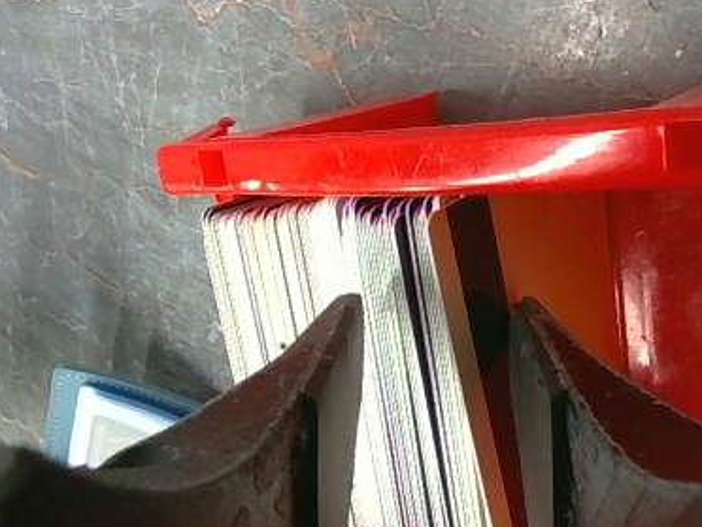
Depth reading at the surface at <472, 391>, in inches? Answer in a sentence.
The surface at <472, 391> sits 5.8 in from the camera.
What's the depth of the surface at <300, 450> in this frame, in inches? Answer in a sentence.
The surface at <300, 450> is at a depth of 3.5 in.
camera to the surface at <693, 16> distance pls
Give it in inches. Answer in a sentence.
The surface at <693, 16> sits 6.0 in from the camera.
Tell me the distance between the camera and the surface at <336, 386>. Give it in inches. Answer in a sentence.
The camera sees the surface at <336, 386> at a depth of 4.5 in.
